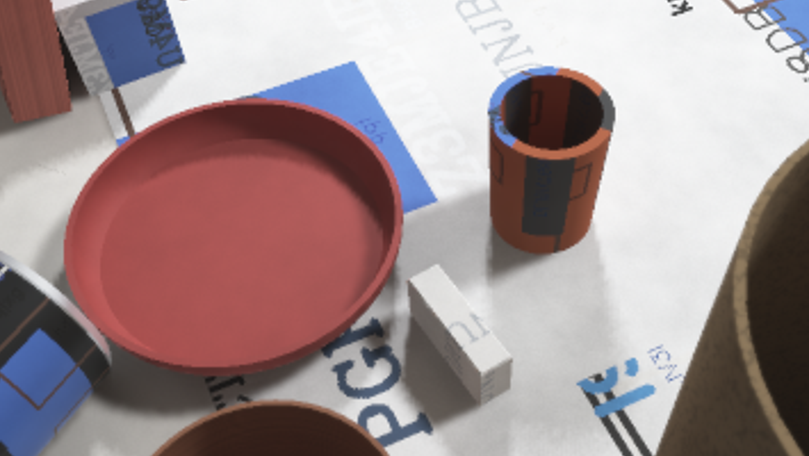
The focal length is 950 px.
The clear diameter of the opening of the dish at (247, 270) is 136 millimetres.
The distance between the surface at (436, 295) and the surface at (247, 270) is 88 millimetres.
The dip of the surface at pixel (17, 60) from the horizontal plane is 90°.
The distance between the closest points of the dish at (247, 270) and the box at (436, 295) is 10 millimetres.
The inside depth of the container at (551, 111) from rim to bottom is 61 millimetres.
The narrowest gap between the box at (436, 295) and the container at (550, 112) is 41 millimetres.
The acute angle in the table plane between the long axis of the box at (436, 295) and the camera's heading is 28°.
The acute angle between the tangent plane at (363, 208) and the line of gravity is 89°.
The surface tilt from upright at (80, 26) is 0°.
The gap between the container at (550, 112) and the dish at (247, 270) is 38 millimetres.
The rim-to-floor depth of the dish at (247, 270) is 17 millimetres.
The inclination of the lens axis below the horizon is 52°.
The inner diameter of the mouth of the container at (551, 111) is 41 millimetres.
